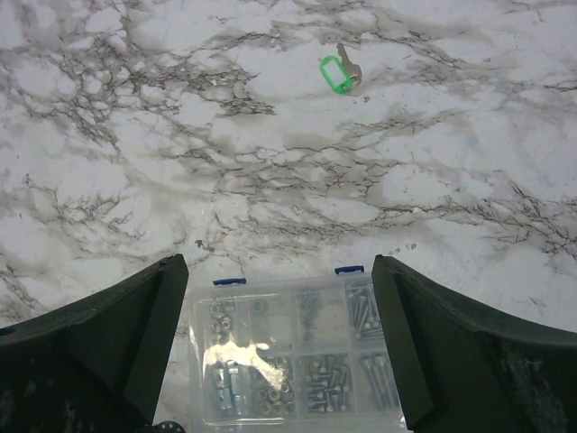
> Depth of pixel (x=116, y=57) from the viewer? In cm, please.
46.7 centimeters
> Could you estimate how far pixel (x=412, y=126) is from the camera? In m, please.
0.373 meters
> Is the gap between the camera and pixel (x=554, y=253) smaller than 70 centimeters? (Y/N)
Y
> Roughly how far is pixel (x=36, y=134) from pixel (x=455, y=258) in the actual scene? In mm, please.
541 millimeters
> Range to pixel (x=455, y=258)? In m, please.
0.342 meters
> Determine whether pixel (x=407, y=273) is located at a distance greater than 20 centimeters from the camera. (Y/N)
N
